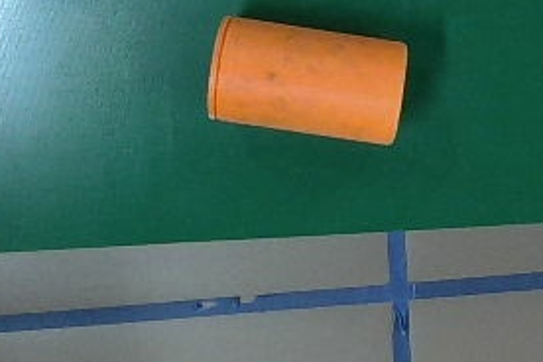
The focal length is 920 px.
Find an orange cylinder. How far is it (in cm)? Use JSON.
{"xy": [290, 77], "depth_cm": 38.6}
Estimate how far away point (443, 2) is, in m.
0.41
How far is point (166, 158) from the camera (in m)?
0.42
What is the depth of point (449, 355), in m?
0.52
